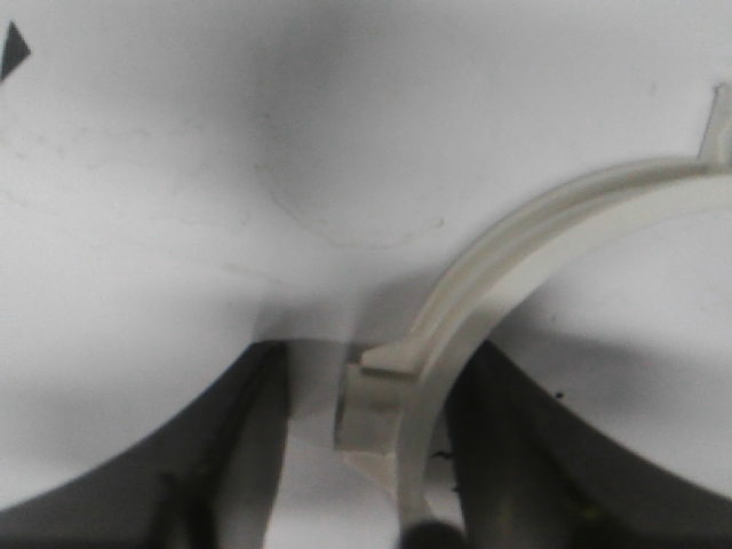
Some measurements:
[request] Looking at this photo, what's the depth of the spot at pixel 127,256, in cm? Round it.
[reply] about 12 cm
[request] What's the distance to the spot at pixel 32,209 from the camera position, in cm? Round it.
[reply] about 12 cm
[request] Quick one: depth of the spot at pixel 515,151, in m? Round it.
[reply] about 0.12 m
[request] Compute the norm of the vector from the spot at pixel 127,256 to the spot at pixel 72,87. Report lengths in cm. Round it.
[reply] about 4 cm
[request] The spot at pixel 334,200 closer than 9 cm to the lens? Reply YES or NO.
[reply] NO
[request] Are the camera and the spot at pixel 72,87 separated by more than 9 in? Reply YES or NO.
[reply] NO
